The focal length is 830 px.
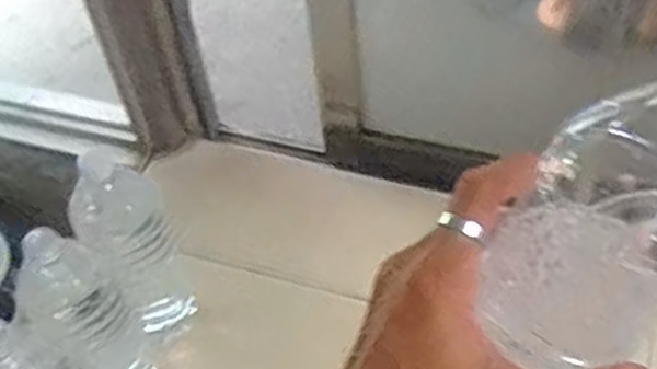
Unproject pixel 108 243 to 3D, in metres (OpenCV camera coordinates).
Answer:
(-0.183, 0.049, 0.699)

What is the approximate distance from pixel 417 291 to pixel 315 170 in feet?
2.150

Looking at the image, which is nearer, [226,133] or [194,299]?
[194,299]

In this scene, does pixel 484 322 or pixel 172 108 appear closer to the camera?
pixel 484 322

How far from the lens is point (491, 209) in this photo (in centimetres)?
34.8

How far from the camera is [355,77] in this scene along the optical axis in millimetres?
924

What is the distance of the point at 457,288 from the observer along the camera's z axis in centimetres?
34.1

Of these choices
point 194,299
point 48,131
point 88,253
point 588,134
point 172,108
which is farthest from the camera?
point 48,131

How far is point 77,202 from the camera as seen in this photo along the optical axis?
2.352 ft

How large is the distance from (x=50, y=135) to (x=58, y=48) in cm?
158.6

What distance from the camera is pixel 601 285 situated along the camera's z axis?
0.354 metres

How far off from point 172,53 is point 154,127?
105mm

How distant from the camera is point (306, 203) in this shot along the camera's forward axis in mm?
968

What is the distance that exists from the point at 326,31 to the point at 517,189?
551 millimetres

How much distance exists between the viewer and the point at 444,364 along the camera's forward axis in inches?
13.18

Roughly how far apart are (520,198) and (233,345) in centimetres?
56.2

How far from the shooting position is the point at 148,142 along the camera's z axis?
1.021m

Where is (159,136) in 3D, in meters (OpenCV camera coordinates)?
(-0.204, -0.058, 1.011)

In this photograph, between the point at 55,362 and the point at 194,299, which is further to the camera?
the point at 194,299

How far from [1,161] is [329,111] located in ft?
1.644

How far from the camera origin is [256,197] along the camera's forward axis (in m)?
0.978

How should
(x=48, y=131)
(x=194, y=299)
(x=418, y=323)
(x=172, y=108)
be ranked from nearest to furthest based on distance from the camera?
(x=418, y=323)
(x=194, y=299)
(x=172, y=108)
(x=48, y=131)

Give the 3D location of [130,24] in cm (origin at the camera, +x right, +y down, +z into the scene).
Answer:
(-21.4, -17.3, 90.7)
